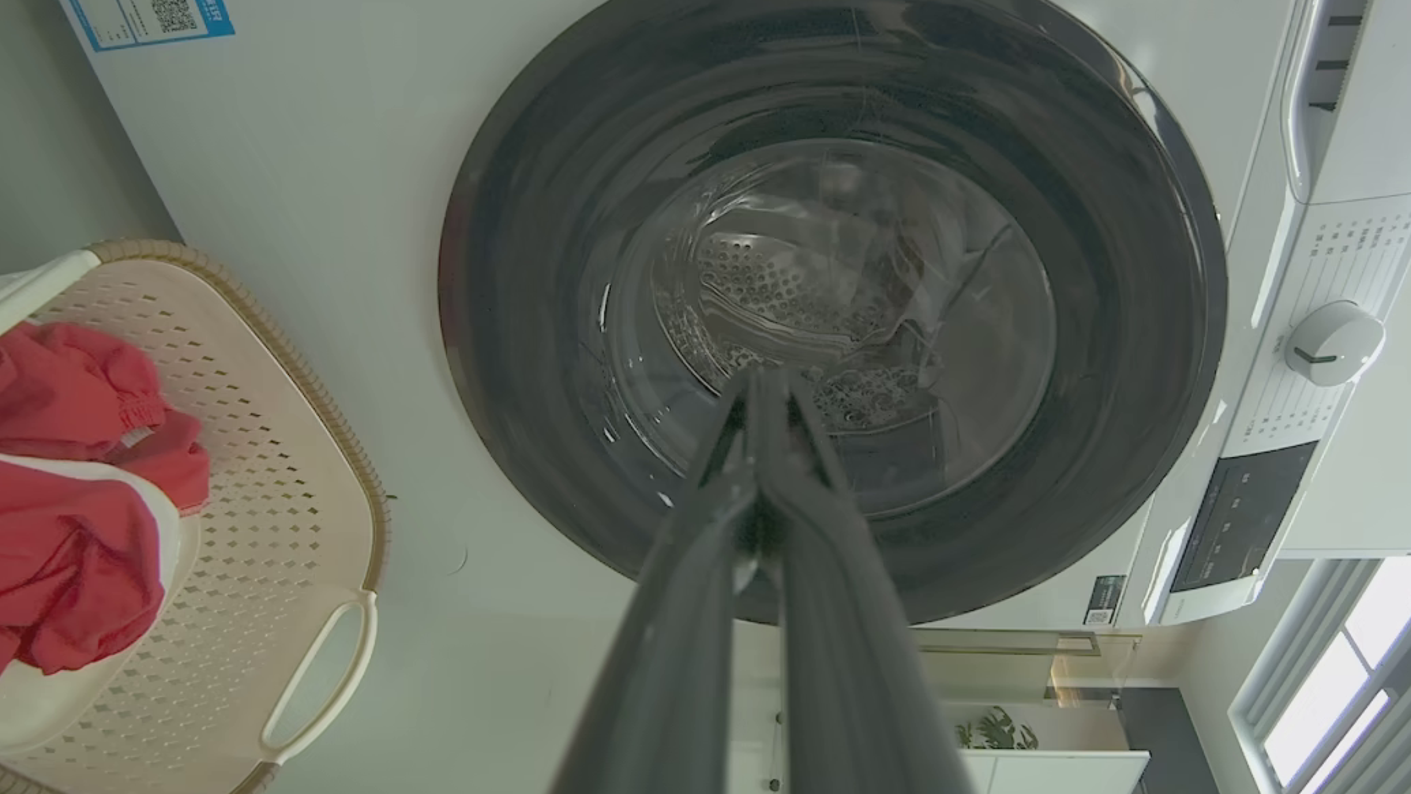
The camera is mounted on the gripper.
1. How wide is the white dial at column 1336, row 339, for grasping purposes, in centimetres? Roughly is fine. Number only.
5
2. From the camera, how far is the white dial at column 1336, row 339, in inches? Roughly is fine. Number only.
16
